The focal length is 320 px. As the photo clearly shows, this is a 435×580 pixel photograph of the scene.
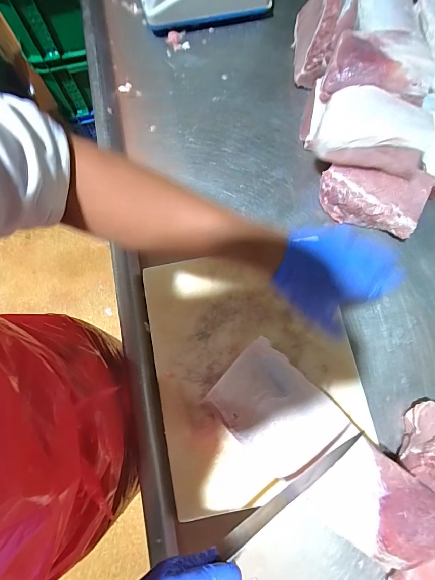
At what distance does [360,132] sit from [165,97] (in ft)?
1.28

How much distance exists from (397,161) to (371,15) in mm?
348

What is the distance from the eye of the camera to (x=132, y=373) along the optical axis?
51.7 centimetres

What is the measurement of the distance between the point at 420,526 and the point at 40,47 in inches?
60.27

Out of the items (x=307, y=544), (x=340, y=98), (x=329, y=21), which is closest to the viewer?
(x=307, y=544)

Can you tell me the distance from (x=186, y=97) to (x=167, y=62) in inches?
4.31

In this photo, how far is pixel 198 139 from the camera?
62.4 cm

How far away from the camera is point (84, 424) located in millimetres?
332

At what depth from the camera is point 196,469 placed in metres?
0.47

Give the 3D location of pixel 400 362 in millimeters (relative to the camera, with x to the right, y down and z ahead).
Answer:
(302, 120, 533)

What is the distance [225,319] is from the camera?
52.2 centimetres

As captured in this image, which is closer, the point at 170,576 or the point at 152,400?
the point at 170,576

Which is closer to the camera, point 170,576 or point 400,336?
point 170,576

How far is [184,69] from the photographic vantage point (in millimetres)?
656

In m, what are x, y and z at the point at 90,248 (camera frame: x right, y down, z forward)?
(-0.550, -0.179, 1.406)

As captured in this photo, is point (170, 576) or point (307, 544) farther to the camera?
point (307, 544)

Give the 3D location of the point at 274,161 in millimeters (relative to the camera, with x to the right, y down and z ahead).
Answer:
(108, -245, 613)

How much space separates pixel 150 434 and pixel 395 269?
499mm

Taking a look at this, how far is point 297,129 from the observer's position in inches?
24.61

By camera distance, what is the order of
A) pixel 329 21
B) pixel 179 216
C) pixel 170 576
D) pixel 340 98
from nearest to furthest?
1. pixel 179 216
2. pixel 170 576
3. pixel 340 98
4. pixel 329 21

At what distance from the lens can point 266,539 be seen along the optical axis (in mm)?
459

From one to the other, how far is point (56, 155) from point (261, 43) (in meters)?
0.66

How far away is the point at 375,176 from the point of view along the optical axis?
535 mm
